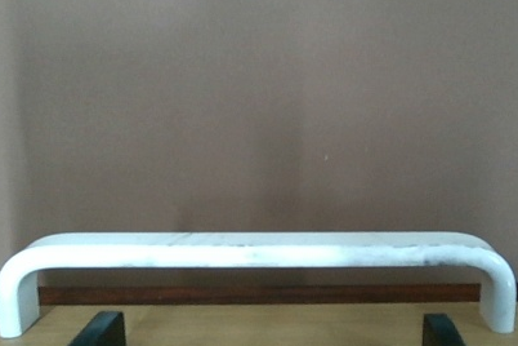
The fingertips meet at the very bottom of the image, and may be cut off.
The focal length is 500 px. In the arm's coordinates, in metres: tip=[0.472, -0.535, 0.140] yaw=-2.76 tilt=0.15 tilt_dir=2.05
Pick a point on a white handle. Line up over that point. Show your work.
White handle: at (407, 249)
Where the gripper would land: (275, 341)
Gap right in the image ≈ 0.046 m
Gap up in the image ≈ 0.026 m
Image right, in the arm's axes = (cos(yaw), sin(yaw)) = (cos(-2.76), sin(-2.76)) = (-0.928, -0.372)
Image up, in the arm's axes = (-sin(yaw), cos(yaw)) = (0.372, -0.928)
Move = gap right * image right + gap up * image up = 0.046 * (-0.928, -0.372) + 0.026 * (0.372, -0.928) = (-0.033, -0.041) m
Goal = tip + move = (0.472, -0.535) + (-0.033, -0.041) = (0.439, -0.576) m
Distance to move = sqrt((-0.033)^2 + (-0.041)^2) = 0.053 m
Lined up to begin with (within 0.02 m)? 0.053 >= 0.02, so no
